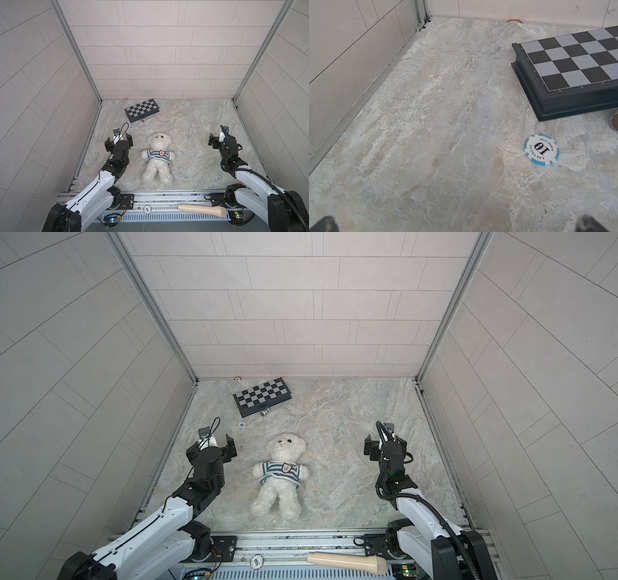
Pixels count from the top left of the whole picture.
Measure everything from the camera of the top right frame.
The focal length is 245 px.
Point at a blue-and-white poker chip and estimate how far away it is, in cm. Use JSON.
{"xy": [541, 150], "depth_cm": 29.4}
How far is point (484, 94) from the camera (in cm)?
37.6
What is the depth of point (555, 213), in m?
0.245
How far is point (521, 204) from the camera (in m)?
0.255
